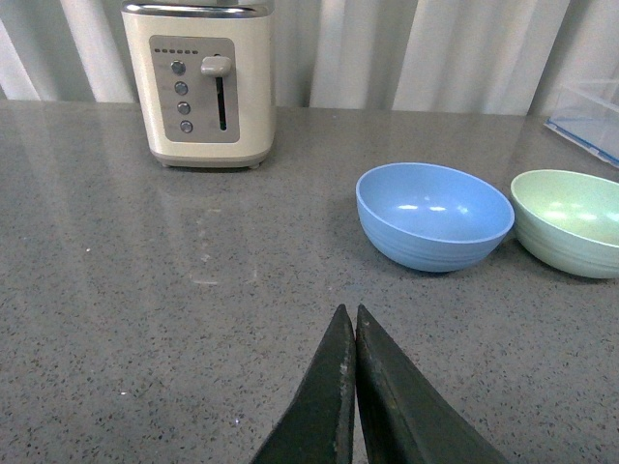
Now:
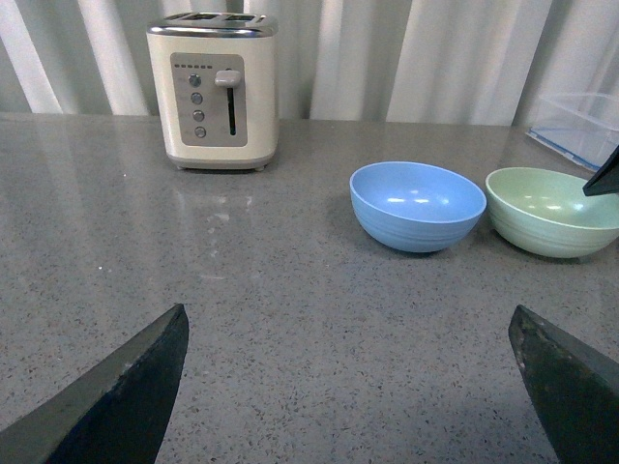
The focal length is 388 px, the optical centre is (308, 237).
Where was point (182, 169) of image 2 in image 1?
[167, 167]
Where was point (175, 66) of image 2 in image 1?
[155, 51]
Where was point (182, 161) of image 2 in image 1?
[167, 159]
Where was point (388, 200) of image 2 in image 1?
[398, 207]
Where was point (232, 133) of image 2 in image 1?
[222, 128]
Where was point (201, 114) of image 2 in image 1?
[187, 106]
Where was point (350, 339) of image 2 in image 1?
hidden
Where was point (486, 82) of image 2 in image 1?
[501, 68]
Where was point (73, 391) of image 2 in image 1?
on the gripper
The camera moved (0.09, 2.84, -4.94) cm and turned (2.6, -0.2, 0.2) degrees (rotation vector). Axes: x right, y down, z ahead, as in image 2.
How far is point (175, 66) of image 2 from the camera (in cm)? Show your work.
In image 1: (155, 51)
Lens distortion: small
With the camera's turn undone = (155, 51) rotated by (-2.6, 0.2, -0.2) degrees = (159, 73)
Shift in x = 159 - 175 = -16 px
Pixels from centre = 159 - 308 = -149 px
Depth = (focal length · move right - pixels from centre · move ahead) / shift = (388 · 0.09 - (-149) · (-4.94)) / (-16) = (34.92 - 736.06) / (-16) = -701.14 / (-16) = 43.8 cm
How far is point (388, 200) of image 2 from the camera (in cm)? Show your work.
In image 1: (398, 207)
Lens distortion: small
With the camera's turn undone = (398, 207) rotated by (-2.6, 0.2, -0.2) degrees = (399, 224)
Shift in y = 224 - 200 = 24 px
Pixels from centre = 224 - 237 = -13 px
Depth = (focal length · move down - pixels from centre · move ahead) / shift = (388 · 2.84 - (-13) · (-4.94)) / 24 = (1101.92 - 64.22) / 24 = 1037.7 / 24 = 43.2 cm
